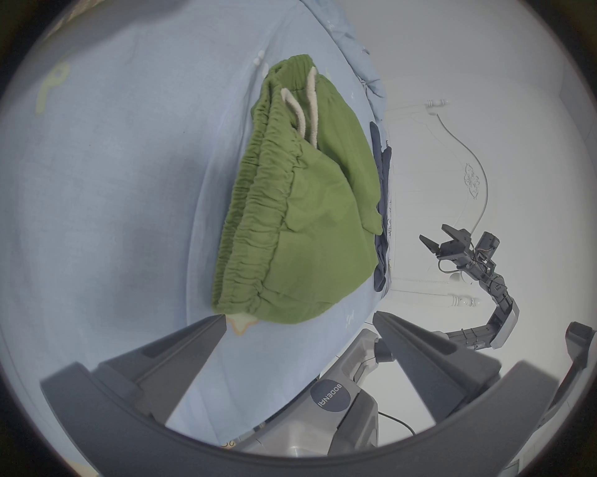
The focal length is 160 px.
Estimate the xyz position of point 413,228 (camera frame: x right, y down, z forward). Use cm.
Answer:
(67.3, -5.4, 83.2)

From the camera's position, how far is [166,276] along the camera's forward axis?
0.08 m

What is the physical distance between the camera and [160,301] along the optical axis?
7.2 centimetres

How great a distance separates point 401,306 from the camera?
0.80 meters

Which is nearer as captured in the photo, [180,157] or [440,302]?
[180,157]

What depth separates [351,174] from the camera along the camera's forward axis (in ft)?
0.58

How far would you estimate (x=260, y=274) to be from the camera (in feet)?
0.35

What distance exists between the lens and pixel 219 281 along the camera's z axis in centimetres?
9.7

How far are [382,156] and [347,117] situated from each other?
2.206 feet

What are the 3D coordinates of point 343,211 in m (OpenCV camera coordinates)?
(0.050, -0.030, 0.178)

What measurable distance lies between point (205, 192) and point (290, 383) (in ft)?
0.80

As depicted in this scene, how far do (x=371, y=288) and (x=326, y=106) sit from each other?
1.802 ft

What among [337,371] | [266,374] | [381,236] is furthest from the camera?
[381,236]

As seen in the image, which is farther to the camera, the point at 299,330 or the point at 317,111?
the point at 299,330

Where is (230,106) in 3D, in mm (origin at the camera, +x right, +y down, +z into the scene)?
(-56, -105, 100)

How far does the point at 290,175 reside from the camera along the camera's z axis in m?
0.11

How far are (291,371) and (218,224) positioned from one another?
0.654 ft

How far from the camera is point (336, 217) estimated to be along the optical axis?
0.17 metres

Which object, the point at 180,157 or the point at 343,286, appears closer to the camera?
the point at 180,157

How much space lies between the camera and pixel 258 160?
95 mm

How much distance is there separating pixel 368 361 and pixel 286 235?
1.730 feet

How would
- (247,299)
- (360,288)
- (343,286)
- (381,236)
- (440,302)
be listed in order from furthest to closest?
(440,302) > (381,236) > (360,288) > (343,286) > (247,299)

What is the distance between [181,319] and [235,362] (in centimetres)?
6.4
